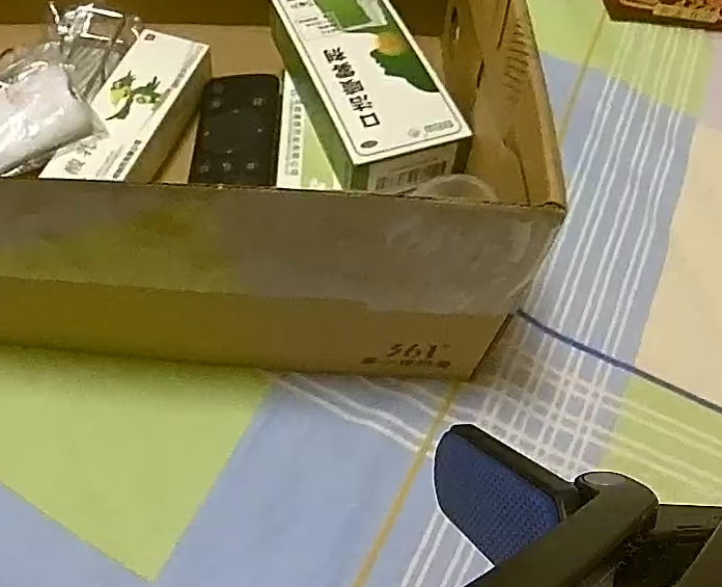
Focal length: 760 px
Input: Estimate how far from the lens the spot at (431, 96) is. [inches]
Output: 13.3 in.
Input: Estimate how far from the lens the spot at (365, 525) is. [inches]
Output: 11.8 in.
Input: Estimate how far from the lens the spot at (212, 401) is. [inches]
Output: 12.4 in.
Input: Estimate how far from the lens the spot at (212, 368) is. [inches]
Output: 12.7 in.
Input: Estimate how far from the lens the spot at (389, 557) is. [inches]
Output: 11.5 in.
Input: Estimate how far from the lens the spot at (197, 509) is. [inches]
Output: 11.5 in.
